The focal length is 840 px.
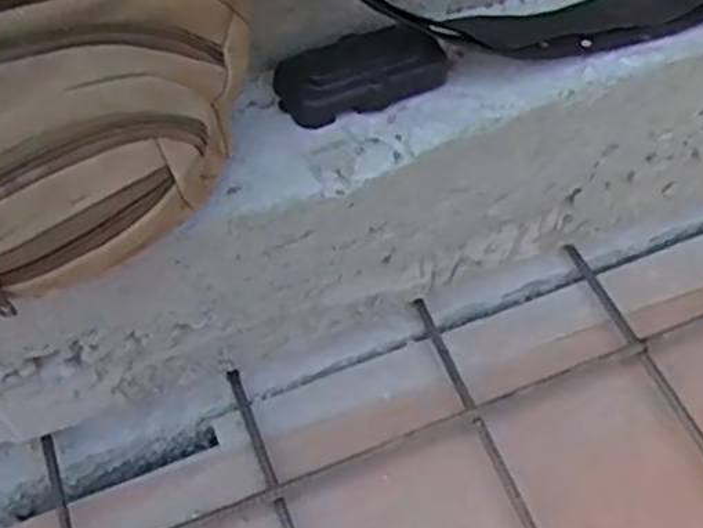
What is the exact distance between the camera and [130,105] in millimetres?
418

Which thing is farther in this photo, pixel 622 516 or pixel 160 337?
pixel 622 516

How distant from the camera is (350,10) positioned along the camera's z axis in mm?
529

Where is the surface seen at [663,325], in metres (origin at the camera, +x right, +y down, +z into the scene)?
(0.266, 0.053, 0.736)

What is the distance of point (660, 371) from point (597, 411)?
0.07 metres

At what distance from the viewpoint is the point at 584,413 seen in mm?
692

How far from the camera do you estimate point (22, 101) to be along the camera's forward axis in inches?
15.50

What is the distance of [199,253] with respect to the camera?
51.0 cm

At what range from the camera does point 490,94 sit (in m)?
0.55

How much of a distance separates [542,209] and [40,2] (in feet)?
1.34

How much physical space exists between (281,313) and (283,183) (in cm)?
14.0

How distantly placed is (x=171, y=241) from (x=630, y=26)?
334 millimetres

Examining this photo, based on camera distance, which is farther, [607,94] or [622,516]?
[622,516]

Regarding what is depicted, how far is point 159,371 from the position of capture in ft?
2.04

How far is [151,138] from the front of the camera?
413mm

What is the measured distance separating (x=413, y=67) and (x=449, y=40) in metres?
0.04

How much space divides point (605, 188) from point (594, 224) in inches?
2.24

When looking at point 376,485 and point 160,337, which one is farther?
point 376,485

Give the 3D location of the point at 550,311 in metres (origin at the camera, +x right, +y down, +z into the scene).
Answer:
(0.175, 0.043, 0.758)

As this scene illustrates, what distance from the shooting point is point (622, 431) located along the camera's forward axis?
0.69m

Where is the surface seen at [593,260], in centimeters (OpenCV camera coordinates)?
(22.3, -0.3, 79.4)
